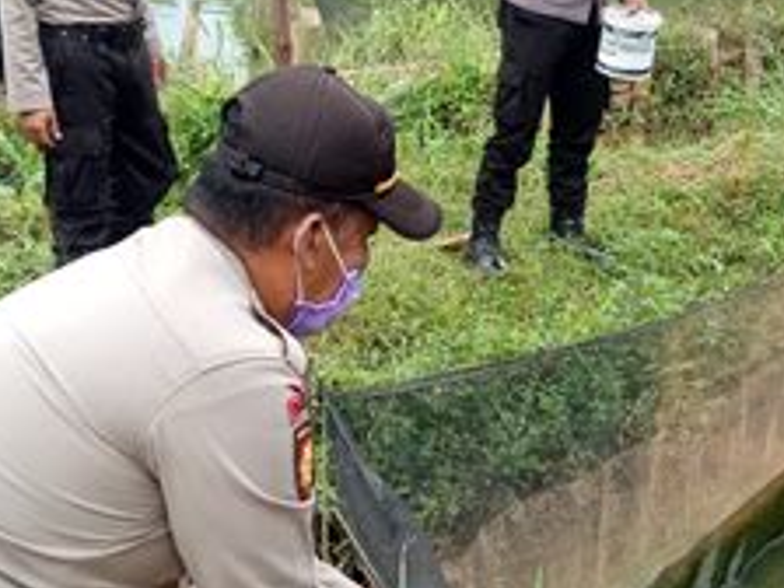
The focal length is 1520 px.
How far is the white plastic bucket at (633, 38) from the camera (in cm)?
462.5
